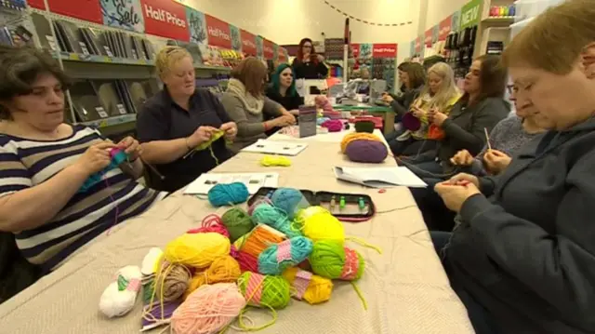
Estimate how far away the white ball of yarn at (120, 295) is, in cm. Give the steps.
Edge pixels: (136, 265), (109, 318)
Physical size ≈ 11.1 cm
Apparent size = √((136 − 109)² + (318 − 265)²) = 59 px
Focal length ≈ 320 px
Depth = focal length × physical size / apparent size = 320 × 11.1 / 59 = 60.2 cm
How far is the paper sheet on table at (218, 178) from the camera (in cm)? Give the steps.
Edge pixels: (186, 186), (278, 185)
Physical size ≈ 36.9 cm
Apparent size = √((278 − 186)² + (186 − 185)²) = 92 px
Depth = focal length × physical size / apparent size = 320 × 36.9 / 92 = 128.3 cm
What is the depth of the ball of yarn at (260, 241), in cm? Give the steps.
Edge pixels: (240, 250), (274, 228)
Physical size ≈ 8.4 cm
Apparent size = √((274 − 240)² + (250 − 228)²) = 40 px
Depth = focal length × physical size / apparent size = 320 × 8.4 / 40 = 67.2 cm
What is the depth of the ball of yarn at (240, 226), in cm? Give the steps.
Edge pixels: (228, 209), (245, 234)
Physical size ≈ 7.1 cm
Apparent size = √((245 − 228)² + (234 − 209)²) = 30 px
Depth = focal length × physical size / apparent size = 320 × 7.1 / 30 = 75.7 cm
